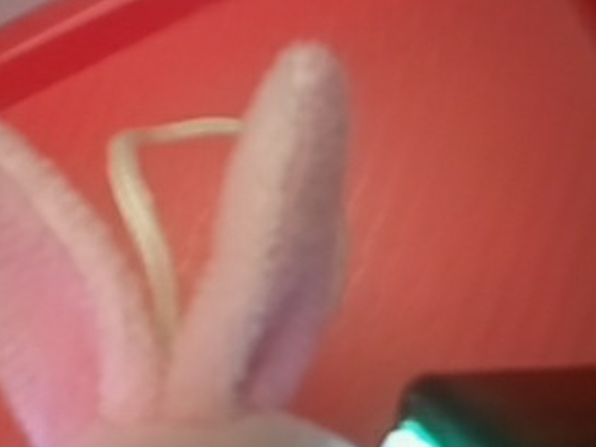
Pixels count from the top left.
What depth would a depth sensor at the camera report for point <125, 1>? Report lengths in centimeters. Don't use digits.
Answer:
twenty-three centimetres
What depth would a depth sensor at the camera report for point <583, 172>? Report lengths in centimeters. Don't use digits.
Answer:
twenty-three centimetres
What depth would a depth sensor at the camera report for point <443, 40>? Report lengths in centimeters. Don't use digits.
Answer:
twenty-three centimetres
